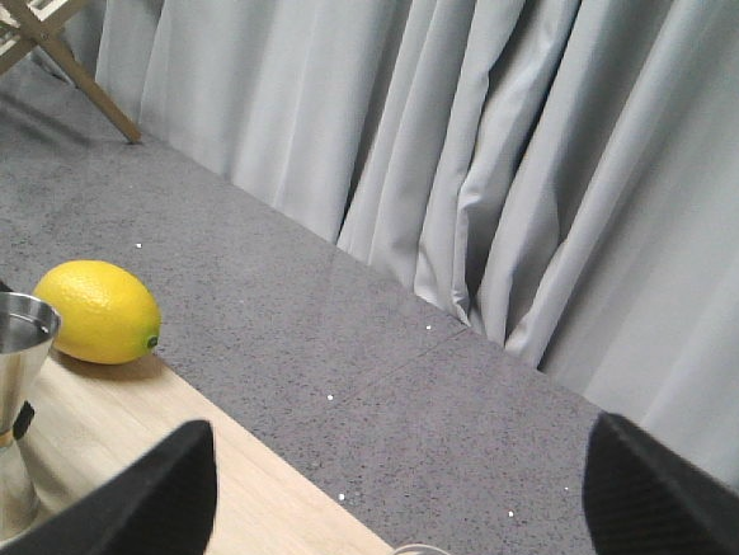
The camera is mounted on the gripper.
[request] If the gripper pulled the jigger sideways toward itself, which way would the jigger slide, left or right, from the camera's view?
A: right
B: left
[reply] A
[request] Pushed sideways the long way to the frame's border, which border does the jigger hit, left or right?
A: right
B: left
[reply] A
